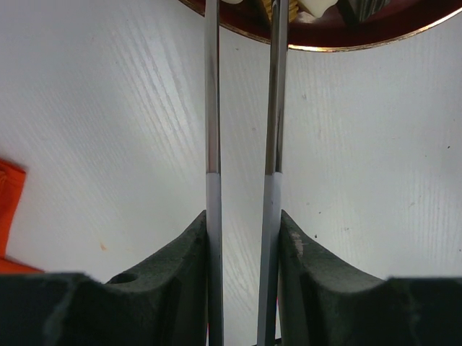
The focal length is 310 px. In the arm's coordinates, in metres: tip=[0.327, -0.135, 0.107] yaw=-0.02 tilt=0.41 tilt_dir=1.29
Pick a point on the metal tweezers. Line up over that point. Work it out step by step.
Metal tweezers: pixel (271, 203)
Going straight down, the gripper lands at: (230, 138)
Offset right in the picture ≈ 0.006 m
Offset up in the picture ≈ 0.025 m (measured parallel to the ground, though from here the point appears below the landing spot)
Picture right, in the arm's axes = (cos(yaw), sin(yaw)) = (cos(-0.02), sin(-0.02)) = (1.000, -0.020)
Picture up, in the arm's axes = (-sin(yaw), cos(yaw)) = (0.020, 1.000)
Move = offset right × picture right + offset up × picture up = 0.006 × (1.000, -0.020) + 0.025 × (0.020, 1.000) = (0.007, 0.025) m
New position = tip + move = (0.327, -0.135) + (0.007, 0.025) = (0.334, -0.110) m
Distance to move = √(0.007² + 0.025²) = 0.026 m
Already lined up (within 0.02 m)? 0.026 ≥ 0.02, so no
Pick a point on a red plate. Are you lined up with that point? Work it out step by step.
Red plate: pixel (408, 17)
Going straight down, the gripper lands at: (230, 138)
Offset right in the picture ≈ 0.112 m
Offset up in the picture ≈ 0.081 m
Picture right, in the arm's axes = (cos(yaw), sin(yaw)) = (cos(-0.02), sin(-0.02)) = (1.000, -0.020)
Picture up, in the arm's axes = (-sin(yaw), cos(yaw)) = (0.020, 1.000)
Move = offset right × picture right + offset up × picture up = 0.112 × (1.000, -0.020) + 0.081 × (0.020, 1.000) = (0.114, 0.079) m
New position = tip + move = (0.327, -0.135) + (0.114, 0.079) = (0.441, -0.056) m
Distance to move = √(0.114² + 0.079²) = 0.139 m
Lined up (within 0.02 m)? 0.139 ≥ 0.02, so no
